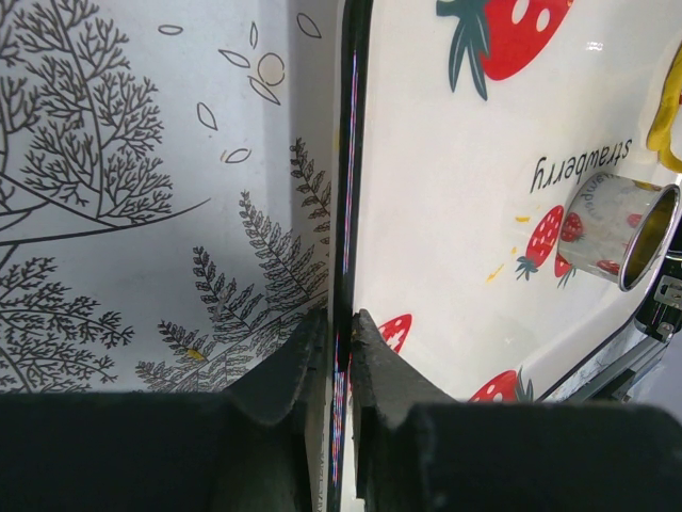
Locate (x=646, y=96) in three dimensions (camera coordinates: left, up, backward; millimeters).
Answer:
(-169, 88, -252)

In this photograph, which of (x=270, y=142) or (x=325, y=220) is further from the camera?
(x=325, y=220)

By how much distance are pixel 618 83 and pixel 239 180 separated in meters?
0.21

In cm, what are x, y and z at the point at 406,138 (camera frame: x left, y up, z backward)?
(-2.0, 3.6, -14.1)

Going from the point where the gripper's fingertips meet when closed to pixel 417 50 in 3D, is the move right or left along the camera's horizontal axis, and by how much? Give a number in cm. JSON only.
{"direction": "right", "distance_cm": 2.3}

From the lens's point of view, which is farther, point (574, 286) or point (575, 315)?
point (575, 315)

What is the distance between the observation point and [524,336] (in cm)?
27.3

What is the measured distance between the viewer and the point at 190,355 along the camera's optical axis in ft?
0.41

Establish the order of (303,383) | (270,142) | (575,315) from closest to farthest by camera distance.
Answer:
1. (303,383)
2. (270,142)
3. (575,315)

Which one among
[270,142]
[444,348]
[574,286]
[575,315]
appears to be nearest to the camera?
[270,142]

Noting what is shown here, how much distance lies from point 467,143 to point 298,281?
3.05 inches

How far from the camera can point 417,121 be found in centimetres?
14.0

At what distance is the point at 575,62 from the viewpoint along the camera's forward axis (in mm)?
189

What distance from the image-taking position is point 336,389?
0.437 feet

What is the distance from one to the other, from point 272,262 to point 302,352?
3.6 centimetres

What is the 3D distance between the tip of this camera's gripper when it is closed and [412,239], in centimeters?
4.0

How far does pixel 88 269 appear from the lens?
0.10m

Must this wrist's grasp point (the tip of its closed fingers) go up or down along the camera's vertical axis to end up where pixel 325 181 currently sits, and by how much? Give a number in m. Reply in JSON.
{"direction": "up", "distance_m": 0.041}

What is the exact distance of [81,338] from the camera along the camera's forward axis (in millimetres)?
103

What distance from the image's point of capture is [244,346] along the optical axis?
0.445ft

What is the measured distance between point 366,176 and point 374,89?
2.5cm

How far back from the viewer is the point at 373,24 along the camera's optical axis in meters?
0.12

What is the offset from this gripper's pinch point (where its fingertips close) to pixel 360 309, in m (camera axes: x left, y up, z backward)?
(-0.009, 0.002, -0.010)

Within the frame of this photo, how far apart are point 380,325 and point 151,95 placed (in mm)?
111

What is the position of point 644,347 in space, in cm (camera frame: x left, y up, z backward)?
(-37.2, -11.2, -55.5)

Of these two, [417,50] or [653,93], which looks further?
[653,93]

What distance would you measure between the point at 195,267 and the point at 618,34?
0.689 ft
